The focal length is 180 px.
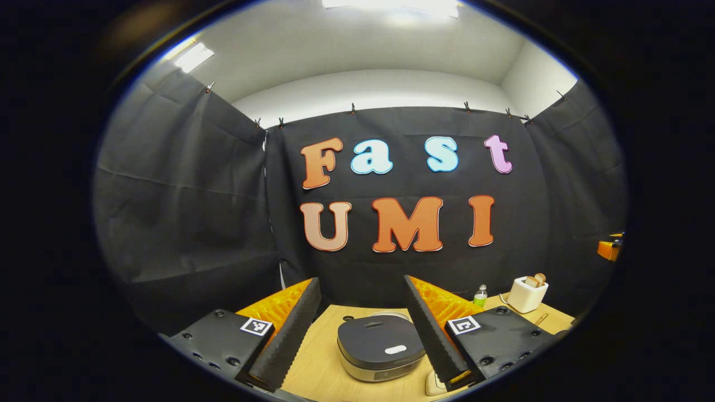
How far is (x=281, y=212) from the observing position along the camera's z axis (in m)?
1.05

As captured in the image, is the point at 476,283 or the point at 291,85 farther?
the point at 291,85

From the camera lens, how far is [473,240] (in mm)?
731

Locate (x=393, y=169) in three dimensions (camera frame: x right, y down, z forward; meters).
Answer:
(0.176, -0.196, 0.885)

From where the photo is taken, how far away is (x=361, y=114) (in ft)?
3.21

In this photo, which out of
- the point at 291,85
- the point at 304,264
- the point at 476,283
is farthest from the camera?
the point at 291,85

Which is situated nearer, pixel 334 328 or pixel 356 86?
pixel 334 328

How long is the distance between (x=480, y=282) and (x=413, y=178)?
28.77 inches

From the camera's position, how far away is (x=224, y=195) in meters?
0.72

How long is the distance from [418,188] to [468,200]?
26.5 centimetres

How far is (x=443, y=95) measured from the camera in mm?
972

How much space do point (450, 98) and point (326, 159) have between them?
40.24 inches

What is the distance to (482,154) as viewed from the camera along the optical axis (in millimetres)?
757

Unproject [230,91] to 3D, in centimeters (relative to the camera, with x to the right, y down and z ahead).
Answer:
(-154.6, -152.3, 129.9)

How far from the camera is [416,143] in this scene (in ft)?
2.83

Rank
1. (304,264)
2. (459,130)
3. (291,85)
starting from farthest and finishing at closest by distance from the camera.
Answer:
(291,85), (304,264), (459,130)

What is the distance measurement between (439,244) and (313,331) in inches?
29.56

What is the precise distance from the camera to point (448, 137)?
0.82 m

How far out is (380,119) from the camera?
0.94 metres

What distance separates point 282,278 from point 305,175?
78.0 cm

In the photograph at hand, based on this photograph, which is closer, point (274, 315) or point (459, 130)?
point (274, 315)

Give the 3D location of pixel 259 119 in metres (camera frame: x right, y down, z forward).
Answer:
(-0.746, -0.716, 1.050)

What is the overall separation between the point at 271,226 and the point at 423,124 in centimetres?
115.8
